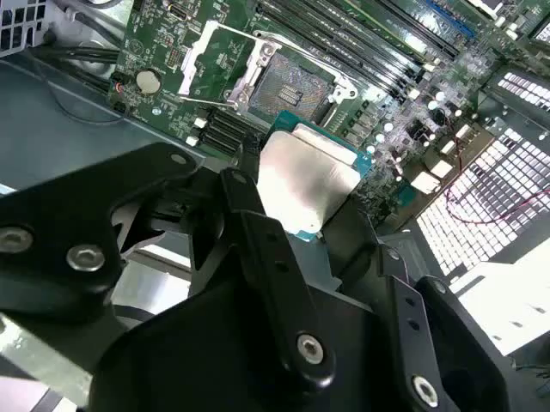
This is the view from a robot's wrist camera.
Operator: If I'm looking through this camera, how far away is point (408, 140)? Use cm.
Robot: around 32.4 centimetres
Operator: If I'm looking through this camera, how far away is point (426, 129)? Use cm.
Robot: around 31.3 centimetres
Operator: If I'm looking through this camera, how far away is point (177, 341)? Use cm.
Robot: around 6.0 centimetres
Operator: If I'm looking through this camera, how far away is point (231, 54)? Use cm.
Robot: around 28.4 centimetres
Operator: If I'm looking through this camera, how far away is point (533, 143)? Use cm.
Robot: around 25.1 centimetres
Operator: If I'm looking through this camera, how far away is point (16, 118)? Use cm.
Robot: around 24.4 centimetres
